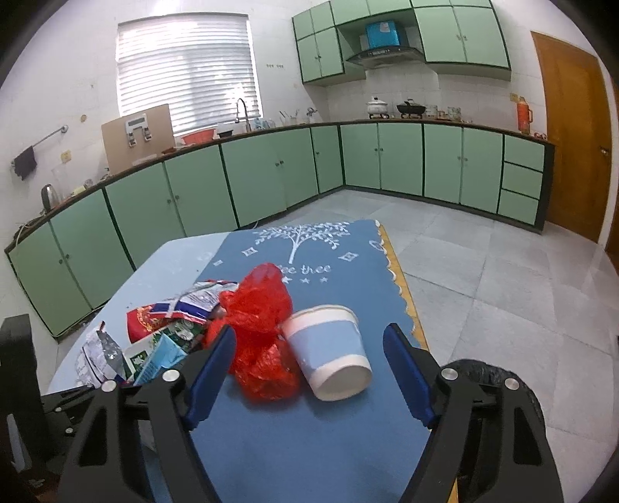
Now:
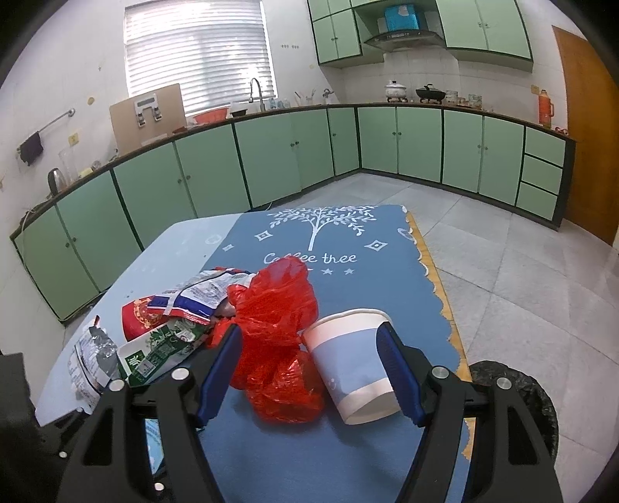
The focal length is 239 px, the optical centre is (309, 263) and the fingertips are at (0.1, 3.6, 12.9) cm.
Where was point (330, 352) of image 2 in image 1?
[302, 339]
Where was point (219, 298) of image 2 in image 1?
[213, 303]
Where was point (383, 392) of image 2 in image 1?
[343, 366]
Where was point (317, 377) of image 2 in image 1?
[292, 358]
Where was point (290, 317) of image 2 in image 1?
[269, 310]
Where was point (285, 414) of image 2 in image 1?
[267, 391]
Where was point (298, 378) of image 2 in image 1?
[277, 359]
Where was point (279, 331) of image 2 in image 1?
[260, 321]
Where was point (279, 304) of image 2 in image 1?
[260, 300]
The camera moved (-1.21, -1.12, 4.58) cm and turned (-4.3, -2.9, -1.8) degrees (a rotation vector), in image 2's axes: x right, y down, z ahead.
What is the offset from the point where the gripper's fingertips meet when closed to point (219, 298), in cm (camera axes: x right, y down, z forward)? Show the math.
Same point in image 1: (213, 303)
Lens distortion: too large to triangulate
Estimated depth ≈ 22.7 cm
Right of the camera ≈ -9.1 cm
Down from the camera ≈ 3.5 cm
From the fingertips = (right, down, depth) - fingertips = (-9.1, 3.5, 22.7) - (0.1, 3.6, 12.9) = (-9.2, -0.1, 9.8) cm
Is that point where the fingertips would close? no
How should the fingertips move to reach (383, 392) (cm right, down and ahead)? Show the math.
Same point in image 1: (343, 366)
Lens distortion: too large to triangulate
Estimated depth ≈ 12.0 cm
Right of the camera ≈ 4.3 cm
Down from the camera ≈ 7.6 cm
From the fingertips = (right, down, depth) - fingertips = (4.3, 7.6, 12.0) - (0.1, 3.6, 12.9) = (4.2, 4.0, -0.9) cm
Is that point where the fingertips would close? no
